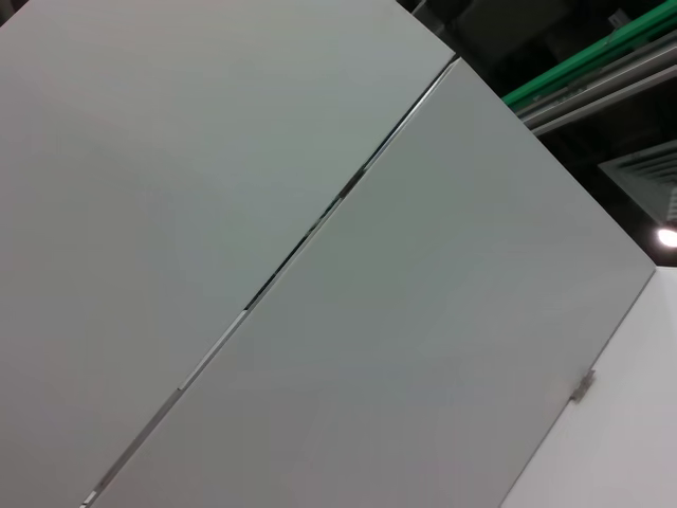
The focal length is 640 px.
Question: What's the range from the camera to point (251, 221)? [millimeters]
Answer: About 712 mm from the camera.

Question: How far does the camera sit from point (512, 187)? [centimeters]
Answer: 81.2 cm, roughly.

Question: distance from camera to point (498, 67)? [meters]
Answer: Its depth is about 2.938 m.

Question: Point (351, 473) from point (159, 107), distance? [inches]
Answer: Around 18.3 in.

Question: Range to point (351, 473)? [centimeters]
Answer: Roughly 74.3 cm from the viewpoint.

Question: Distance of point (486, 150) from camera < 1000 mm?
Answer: yes

